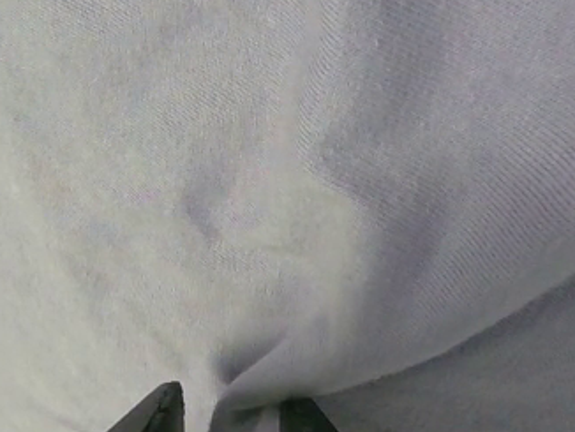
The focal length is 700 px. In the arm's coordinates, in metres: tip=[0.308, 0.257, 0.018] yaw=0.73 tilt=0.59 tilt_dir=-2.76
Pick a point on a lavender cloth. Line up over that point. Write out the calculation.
Lavender cloth: at (443, 164)
Going straight down, the gripper lands at: (231, 397)
Gap right in the picture ≈ 0.035 m
Gap up in the picture ≈ 0.064 m
Picture right, in the arm's axes = (cos(yaw), sin(yaw)) = (cos(0.73), sin(0.73)) = (0.745, 0.667)
Picture up, in the arm's axes = (-sin(yaw), cos(yaw)) = (-0.667, 0.745)
Move = gap right × picture right + gap up × picture up = 0.035 × (0.745, 0.667) + 0.064 × (-0.667, 0.745) = (-0.017, 0.071) m
Goal = tip + move = (0.308, 0.257) + (-0.017, 0.071) = (0.291, 0.328) m
Length of the move = √((-0.017)² + 0.071²) = 0.073 m
Lined up to begin with (within 0.02 m)? 0.073 ≥ 0.02, so no
